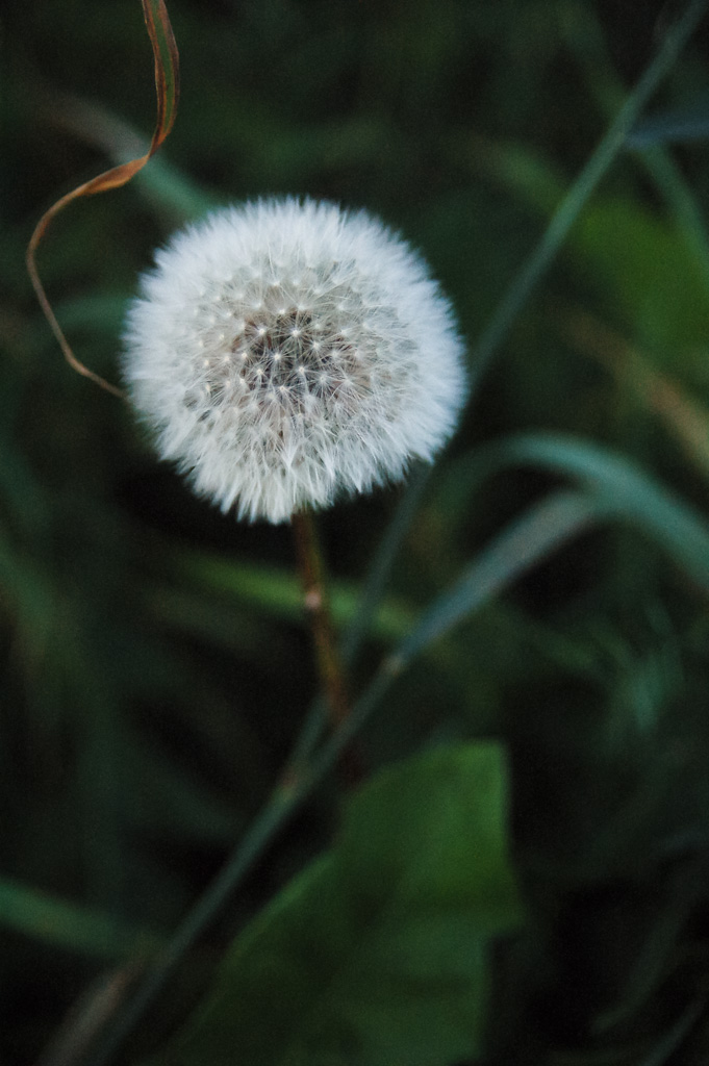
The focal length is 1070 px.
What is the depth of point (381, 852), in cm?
15.5
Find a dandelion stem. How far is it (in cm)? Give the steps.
Location: (324, 632)
Endpoints: (301, 511), (352, 784)
Size in the image = sqrt((352 - 301)^2 + (784 - 511)^2) = 278 px
Actual size ≈ 3.7 cm
Depth = focal length * actual size / size in the image = 1070 * 3.7 / 278 = 14.2 cm
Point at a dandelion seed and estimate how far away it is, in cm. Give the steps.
Location: (294, 356)
Endpoints: (127, 330), (462, 382)
Size in the image = sqrt((462 - 127)^2 + (382 - 330)^2) = 339 px
Actual size ≈ 4.0 cm
Depth = focal length * actual size / size in the image = 1070 * 4.0 / 339 = 12.6 cm
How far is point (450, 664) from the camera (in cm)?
20.5
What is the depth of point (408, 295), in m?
0.127
